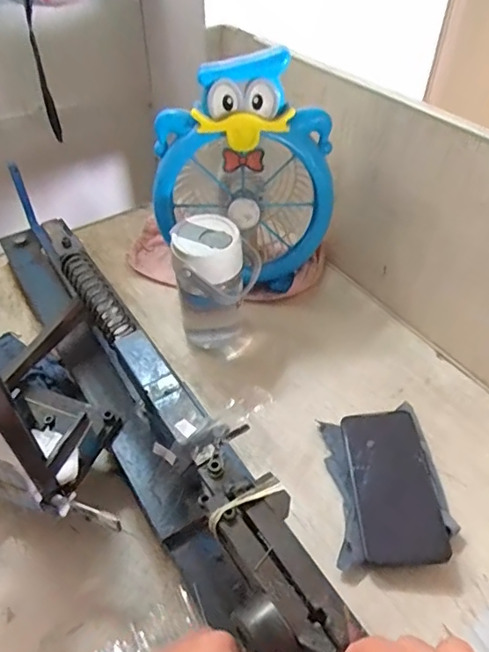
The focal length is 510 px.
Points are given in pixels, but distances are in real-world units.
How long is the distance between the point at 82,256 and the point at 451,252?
0.415 metres

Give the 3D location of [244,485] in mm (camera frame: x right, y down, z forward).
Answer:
(0, 111, 352)

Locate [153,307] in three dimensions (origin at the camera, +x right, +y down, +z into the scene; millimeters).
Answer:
(-133, -27, 743)

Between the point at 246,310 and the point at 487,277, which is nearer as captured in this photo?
the point at 487,277

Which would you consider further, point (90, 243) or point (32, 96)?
point (32, 96)

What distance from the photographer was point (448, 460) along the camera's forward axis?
1.789 feet

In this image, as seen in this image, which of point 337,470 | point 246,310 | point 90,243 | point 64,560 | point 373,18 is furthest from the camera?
point 373,18

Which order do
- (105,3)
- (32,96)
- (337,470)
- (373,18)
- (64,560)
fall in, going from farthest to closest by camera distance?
1. (373,18)
2. (105,3)
3. (32,96)
4. (337,470)
5. (64,560)

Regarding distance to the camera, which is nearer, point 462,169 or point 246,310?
point 462,169

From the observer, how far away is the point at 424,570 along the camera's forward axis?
1.500 ft

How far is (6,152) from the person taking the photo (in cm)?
105.6

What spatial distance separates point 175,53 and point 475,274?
2.191ft

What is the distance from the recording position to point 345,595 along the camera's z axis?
0.455 m

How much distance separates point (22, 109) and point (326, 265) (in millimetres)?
718

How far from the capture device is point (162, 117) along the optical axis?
0.594 m

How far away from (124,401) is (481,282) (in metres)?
0.415

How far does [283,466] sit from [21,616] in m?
0.279

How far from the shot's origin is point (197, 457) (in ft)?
1.223

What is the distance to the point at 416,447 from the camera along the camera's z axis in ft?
1.716

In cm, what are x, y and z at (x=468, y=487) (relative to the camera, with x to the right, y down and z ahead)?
(23.3, 16.7, 52.7)

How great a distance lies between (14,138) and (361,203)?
0.763 metres

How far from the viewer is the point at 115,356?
1.539ft

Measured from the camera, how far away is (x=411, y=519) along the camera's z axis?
18.62 inches
